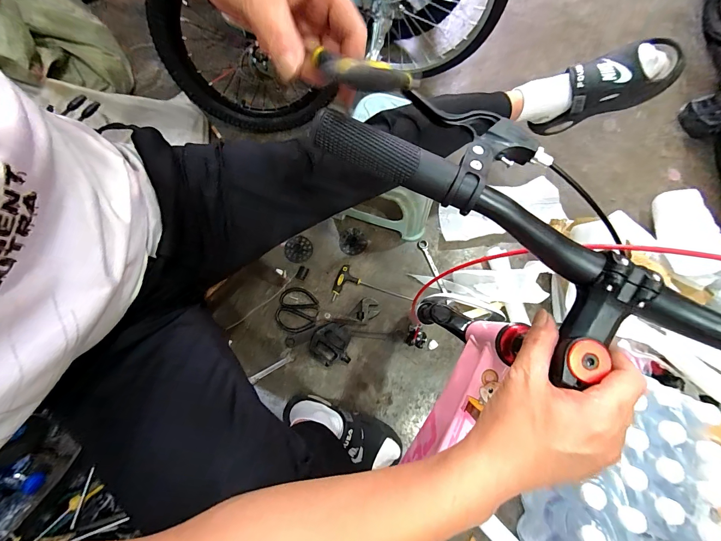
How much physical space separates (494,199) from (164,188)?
427mm

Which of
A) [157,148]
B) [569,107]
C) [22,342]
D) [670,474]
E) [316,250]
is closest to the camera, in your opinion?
[22,342]

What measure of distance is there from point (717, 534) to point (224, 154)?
38.79 inches

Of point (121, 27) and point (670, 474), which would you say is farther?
point (121, 27)

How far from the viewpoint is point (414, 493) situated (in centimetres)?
22.3

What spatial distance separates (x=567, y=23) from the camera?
1114 mm

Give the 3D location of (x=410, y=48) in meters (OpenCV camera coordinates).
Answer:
(0.163, -0.725, 1.055)

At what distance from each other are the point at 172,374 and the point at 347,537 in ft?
0.884

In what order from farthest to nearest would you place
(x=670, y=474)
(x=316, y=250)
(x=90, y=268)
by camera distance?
1. (x=316, y=250)
2. (x=670, y=474)
3. (x=90, y=268)

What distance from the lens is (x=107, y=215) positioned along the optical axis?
319 millimetres

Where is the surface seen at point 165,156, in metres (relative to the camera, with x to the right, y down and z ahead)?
(-0.283, -0.165, 0.468)

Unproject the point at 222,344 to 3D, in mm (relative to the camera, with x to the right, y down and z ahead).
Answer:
(-185, 100, 433)

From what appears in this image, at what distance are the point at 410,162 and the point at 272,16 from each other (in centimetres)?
13.6

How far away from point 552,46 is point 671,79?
628 millimetres

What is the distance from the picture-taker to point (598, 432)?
0.697 feet

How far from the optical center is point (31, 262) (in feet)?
0.823

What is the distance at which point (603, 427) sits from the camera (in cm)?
21.2

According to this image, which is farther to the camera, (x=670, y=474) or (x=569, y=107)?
(x=569, y=107)

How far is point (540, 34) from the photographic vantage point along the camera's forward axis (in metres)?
1.122

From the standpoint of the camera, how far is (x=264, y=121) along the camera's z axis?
0.928 meters

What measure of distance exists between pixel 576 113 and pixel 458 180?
0.628 m

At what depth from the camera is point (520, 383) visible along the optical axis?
24.4 cm

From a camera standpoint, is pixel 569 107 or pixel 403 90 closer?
pixel 403 90
